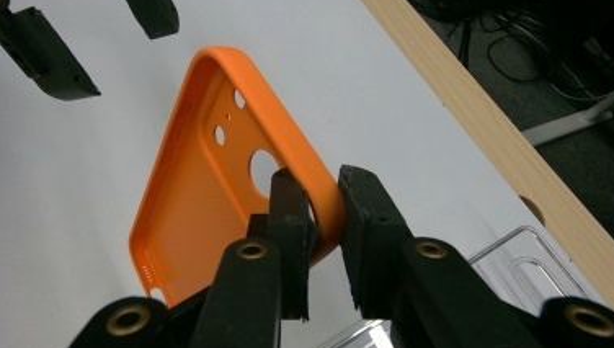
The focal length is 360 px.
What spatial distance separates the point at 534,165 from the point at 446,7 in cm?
137.5

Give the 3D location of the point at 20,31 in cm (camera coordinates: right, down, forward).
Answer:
(-11.1, -5.5, 13.1)

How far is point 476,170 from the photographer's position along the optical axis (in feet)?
1.242

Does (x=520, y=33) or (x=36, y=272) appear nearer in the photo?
(x=36, y=272)

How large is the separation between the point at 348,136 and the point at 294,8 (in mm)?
193

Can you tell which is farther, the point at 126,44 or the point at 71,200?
the point at 126,44

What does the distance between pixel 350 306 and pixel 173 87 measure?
26.3cm

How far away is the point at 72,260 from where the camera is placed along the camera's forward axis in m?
0.255

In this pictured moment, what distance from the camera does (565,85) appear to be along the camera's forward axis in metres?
1.556

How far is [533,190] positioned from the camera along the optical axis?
412mm

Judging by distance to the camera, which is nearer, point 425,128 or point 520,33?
point 425,128

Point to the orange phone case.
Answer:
[216, 191]

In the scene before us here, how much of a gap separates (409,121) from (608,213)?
4.267 ft

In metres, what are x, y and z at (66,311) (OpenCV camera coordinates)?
(-0.169, 0.096, 0.239)

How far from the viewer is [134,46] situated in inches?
14.23

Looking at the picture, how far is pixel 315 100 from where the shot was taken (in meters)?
0.379

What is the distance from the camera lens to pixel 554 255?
0.341 m

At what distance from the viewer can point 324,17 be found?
446 millimetres
